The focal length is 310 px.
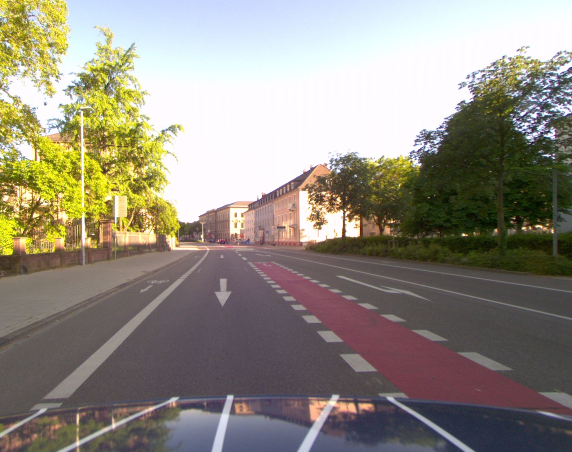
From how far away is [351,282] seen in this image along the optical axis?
11.6 meters

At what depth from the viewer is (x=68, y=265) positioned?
14.1m

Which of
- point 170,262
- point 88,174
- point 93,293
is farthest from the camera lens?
point 170,262

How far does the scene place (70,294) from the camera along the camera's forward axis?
316 inches

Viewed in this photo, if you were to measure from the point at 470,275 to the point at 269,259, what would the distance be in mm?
12060

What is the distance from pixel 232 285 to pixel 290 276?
312 centimetres

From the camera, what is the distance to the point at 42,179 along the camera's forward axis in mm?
13235

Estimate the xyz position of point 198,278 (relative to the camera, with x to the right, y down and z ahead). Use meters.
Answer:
(-3.77, 2.20, 12.59)

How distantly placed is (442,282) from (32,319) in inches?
494

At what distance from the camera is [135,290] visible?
9393 mm

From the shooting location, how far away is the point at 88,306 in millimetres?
6751

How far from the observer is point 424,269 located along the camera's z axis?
17572mm

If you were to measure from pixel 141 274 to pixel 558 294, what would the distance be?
47.3 ft

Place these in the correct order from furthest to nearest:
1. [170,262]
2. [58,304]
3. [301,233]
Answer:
[301,233] → [170,262] → [58,304]

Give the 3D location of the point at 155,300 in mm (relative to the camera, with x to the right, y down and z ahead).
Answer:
(-3554, 2016, 7810)

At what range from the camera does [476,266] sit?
689 inches

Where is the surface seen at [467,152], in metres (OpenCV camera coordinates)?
(8.09, -3.34, 16.41)

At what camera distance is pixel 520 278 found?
14454mm

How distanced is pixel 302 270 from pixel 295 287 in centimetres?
527

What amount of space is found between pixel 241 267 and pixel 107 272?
6986 millimetres

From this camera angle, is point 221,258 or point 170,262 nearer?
point 170,262

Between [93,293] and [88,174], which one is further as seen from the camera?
[88,174]
